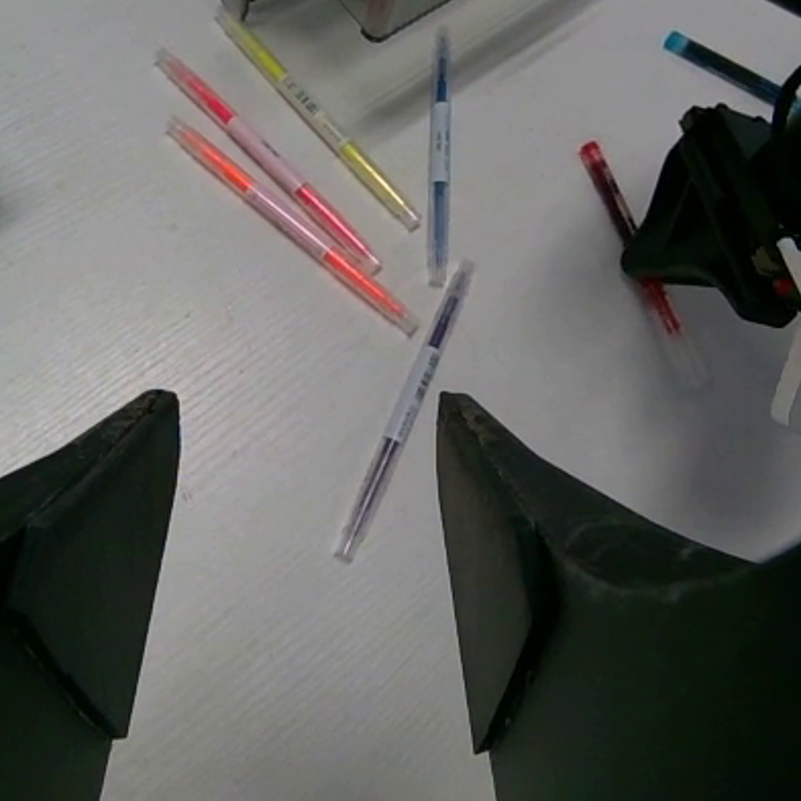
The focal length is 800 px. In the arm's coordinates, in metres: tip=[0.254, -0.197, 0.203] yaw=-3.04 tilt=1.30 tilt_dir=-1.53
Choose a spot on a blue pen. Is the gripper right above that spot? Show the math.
Blue pen: at (441, 113)
Spot straight below the gripper: (212, 546)
Gap right in the picture: about 0.103 m
Gap up in the picture: about 0.225 m
Picture right, in the arm's axes = (cos(yaw), sin(yaw)) = (cos(-3.04), sin(-3.04)) = (-0.995, -0.101)
Picture up, in the arm's axes = (-sin(yaw), cos(yaw)) = (0.101, -0.995)
Move = gap right * picture right + gap up * picture up = 0.103 * (-0.995, -0.101) + 0.225 * (0.101, -0.995) = (-0.080, -0.234) m
Goal = tip + move = (0.254, -0.197) + (-0.080, -0.234) = (0.174, -0.431) m
Distance to move = sqrt((-0.080)^2 + (-0.234)^2) = 0.247 m
Lined up (within 0.02 m)? 0.247 >= 0.02, so no
